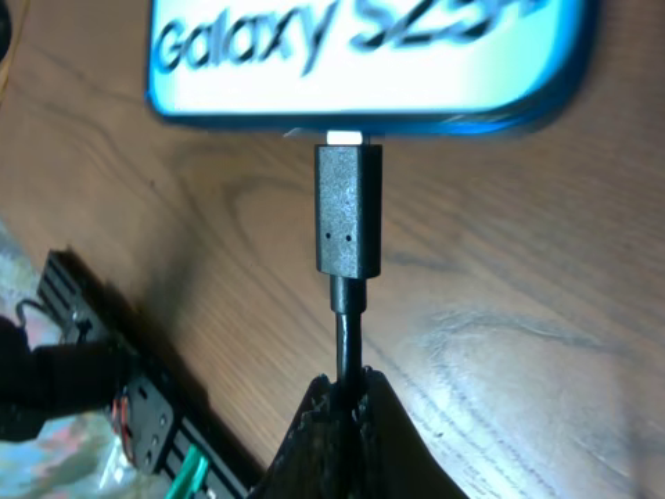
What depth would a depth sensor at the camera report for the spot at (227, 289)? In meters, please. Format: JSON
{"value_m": 0.372}
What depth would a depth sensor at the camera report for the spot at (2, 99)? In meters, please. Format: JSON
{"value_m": 0.730}
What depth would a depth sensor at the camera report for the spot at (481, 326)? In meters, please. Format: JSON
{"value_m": 0.247}
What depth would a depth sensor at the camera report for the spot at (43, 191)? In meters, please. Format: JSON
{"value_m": 0.601}
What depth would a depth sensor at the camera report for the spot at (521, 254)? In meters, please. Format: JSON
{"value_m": 0.238}
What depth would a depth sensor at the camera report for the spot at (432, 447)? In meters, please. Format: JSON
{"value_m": 0.257}
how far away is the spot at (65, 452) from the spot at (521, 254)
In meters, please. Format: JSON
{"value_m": 1.312}
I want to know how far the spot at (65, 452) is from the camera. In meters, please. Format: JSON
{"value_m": 1.152}
